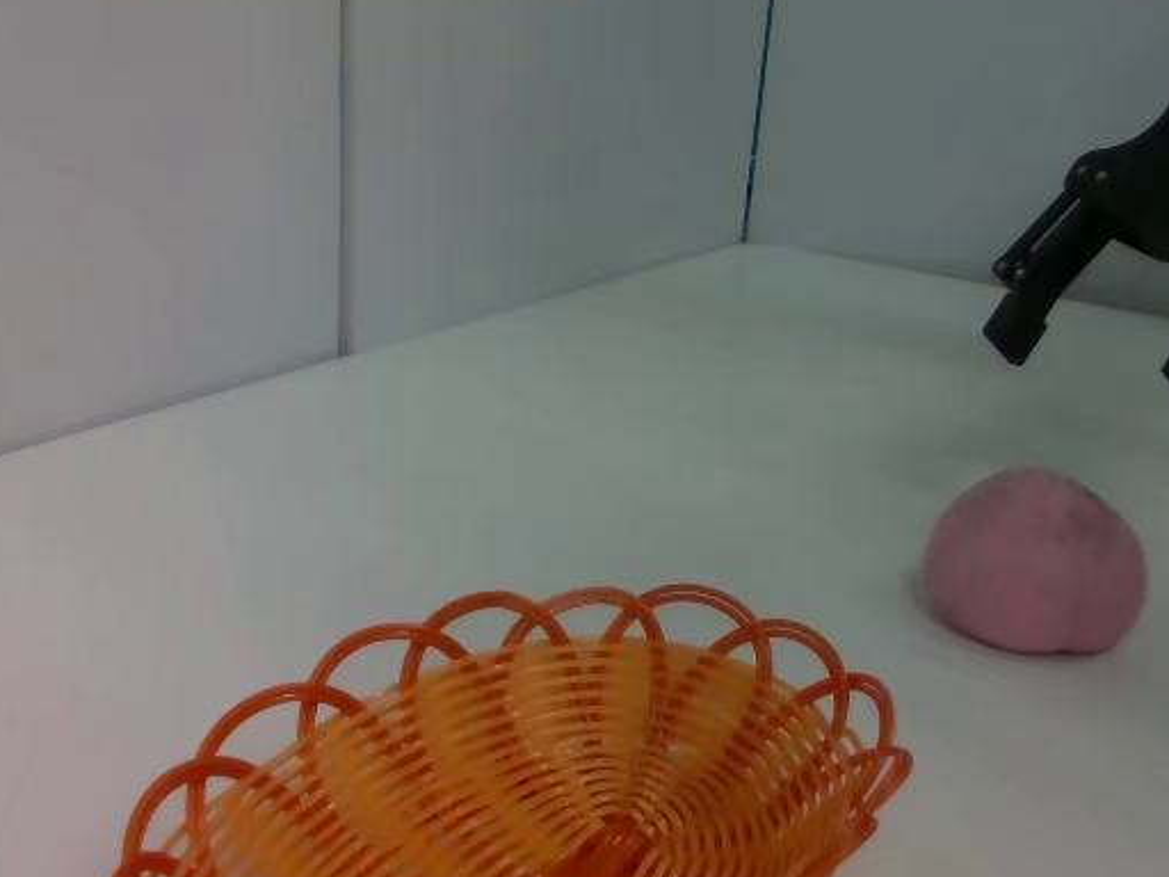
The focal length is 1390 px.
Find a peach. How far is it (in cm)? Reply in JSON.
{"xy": [1037, 558], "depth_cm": 40.4}
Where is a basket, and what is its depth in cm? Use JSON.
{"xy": [528, 777], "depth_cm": 31.8}
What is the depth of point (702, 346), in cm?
69.6
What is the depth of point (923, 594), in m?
0.448
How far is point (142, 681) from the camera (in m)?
0.370
